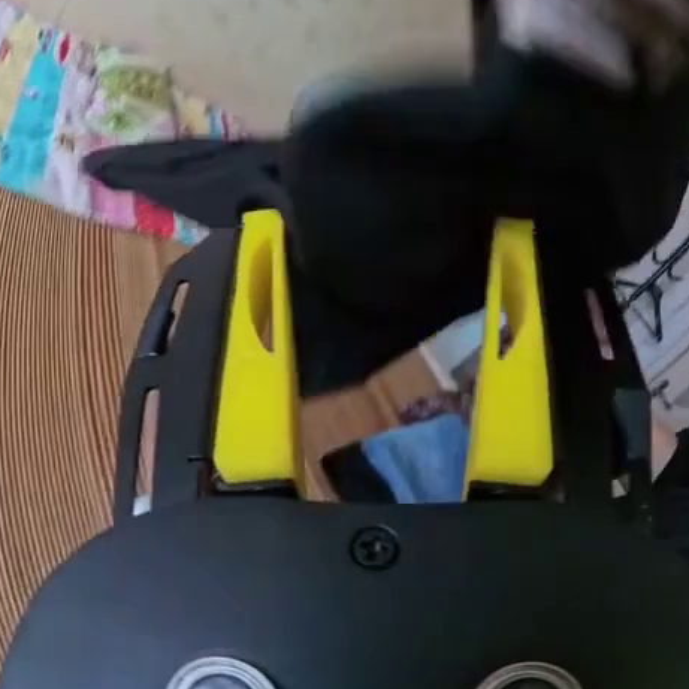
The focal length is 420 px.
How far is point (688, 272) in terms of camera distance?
73.61 inches

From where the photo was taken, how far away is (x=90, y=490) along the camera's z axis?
1.793ft

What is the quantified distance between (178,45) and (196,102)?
23.6cm

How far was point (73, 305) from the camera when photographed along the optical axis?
68.2cm

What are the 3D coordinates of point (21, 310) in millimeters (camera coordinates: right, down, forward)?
(-534, -18, 594)

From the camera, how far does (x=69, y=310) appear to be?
26.43 inches

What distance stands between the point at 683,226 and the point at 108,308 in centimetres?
265.6

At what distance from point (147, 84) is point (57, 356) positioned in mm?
969

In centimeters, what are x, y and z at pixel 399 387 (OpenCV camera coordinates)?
(15.4, 12.6, 121.0)

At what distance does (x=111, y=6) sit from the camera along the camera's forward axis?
38.14 inches

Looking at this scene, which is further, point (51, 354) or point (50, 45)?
point (50, 45)

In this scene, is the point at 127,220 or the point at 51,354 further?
the point at 127,220

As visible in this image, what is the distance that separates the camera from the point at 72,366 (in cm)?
62.7

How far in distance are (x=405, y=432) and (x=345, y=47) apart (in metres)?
1.504

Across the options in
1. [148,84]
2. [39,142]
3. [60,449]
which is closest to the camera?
[60,449]

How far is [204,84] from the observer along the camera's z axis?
136.2 centimetres

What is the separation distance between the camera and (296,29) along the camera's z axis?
1294 millimetres

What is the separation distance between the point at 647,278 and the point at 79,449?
100.52 inches

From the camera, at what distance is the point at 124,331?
0.739 metres

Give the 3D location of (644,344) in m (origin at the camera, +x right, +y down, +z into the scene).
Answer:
(1.678, 0.103, 2.032)

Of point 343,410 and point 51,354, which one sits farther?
point 343,410

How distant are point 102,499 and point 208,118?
1.357 m

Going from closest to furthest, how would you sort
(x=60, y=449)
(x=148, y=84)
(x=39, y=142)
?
(x=60, y=449) < (x=39, y=142) < (x=148, y=84)
